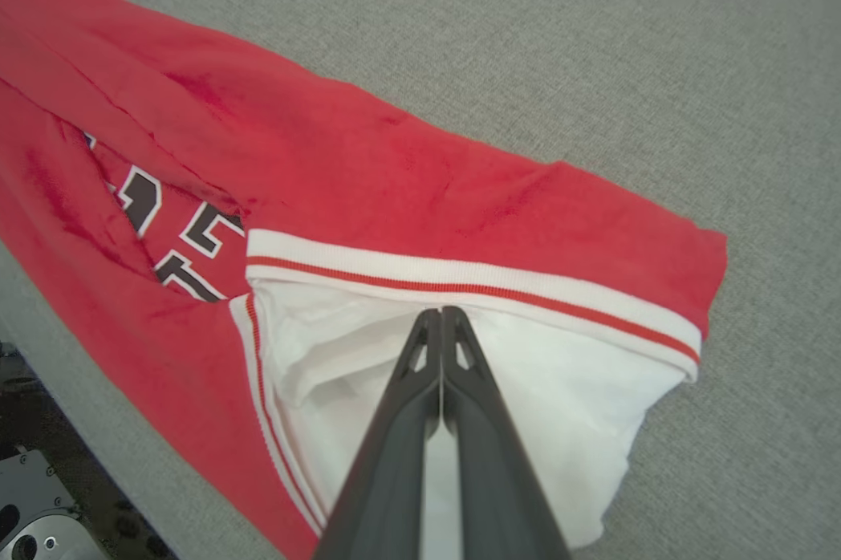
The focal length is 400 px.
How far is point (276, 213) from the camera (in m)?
0.15
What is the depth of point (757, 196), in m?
0.17
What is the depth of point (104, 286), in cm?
15.5
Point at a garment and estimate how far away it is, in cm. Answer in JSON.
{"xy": [267, 294], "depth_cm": 13.8}
